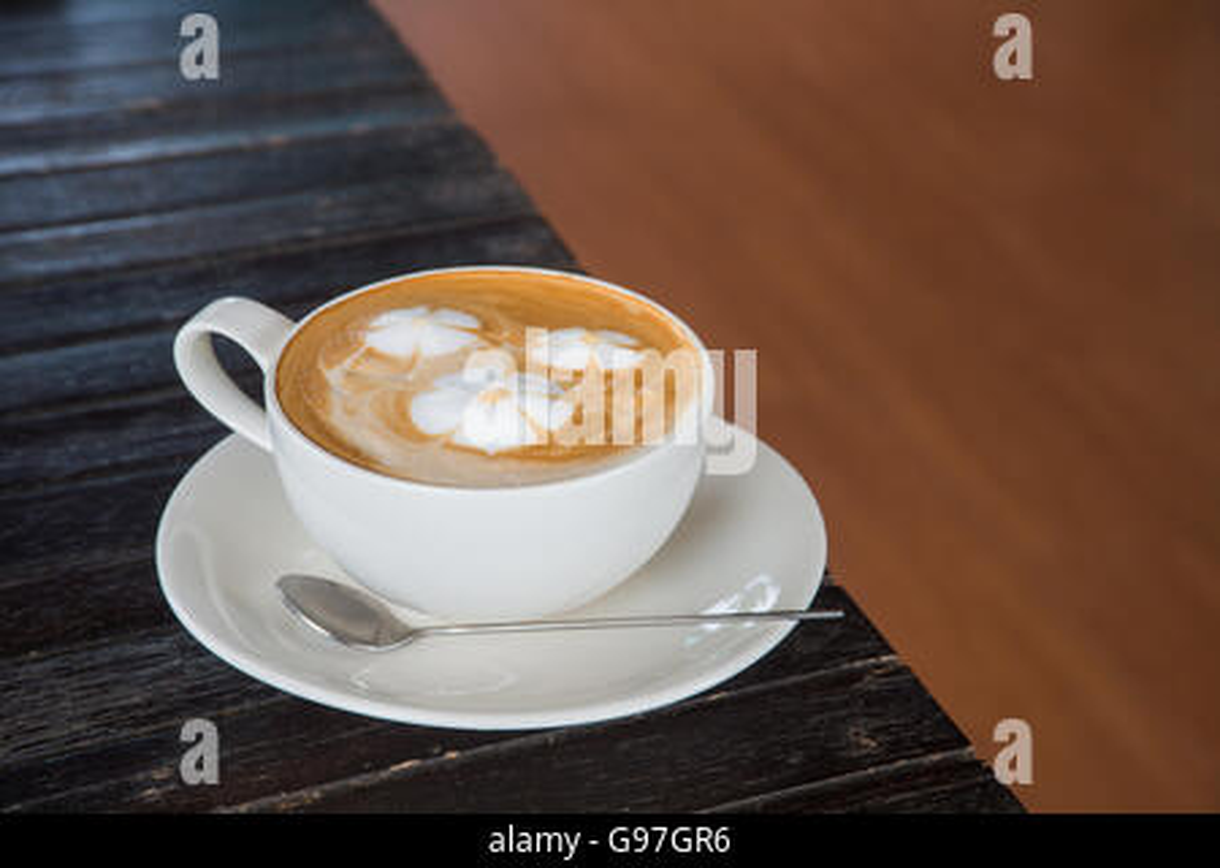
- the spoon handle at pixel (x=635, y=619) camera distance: 0.512 m
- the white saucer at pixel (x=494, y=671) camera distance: 0.497 m
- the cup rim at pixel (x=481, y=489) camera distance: 0.479 m
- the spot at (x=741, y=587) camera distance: 0.526 m
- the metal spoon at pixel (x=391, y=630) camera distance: 0.504 m
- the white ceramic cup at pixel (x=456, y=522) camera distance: 0.481 m
